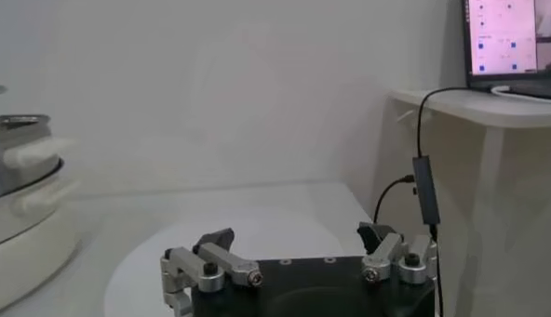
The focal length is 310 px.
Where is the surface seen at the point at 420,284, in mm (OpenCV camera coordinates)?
(68, 59, 142)

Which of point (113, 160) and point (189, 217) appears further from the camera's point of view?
point (113, 160)

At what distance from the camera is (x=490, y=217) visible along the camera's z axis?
1.896 ft

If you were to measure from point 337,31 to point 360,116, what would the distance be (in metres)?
0.192

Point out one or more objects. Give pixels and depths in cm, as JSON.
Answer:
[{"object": "monitor", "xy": [520, 31], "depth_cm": 60.7}]

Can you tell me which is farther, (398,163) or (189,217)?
(398,163)

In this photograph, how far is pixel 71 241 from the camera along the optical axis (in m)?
0.486

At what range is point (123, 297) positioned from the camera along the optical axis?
0.384 m

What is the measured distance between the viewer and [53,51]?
0.601 m

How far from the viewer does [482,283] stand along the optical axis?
62.3 cm

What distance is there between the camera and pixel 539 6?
608 mm

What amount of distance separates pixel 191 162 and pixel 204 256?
55.1cm

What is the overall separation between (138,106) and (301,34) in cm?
36.9

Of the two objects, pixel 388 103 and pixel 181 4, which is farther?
pixel 388 103

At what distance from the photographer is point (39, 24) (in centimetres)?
58.3

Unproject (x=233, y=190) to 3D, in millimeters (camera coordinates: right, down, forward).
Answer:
(-97, 73, 716)

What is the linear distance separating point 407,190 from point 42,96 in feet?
2.668

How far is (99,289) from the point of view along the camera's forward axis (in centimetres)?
41.2
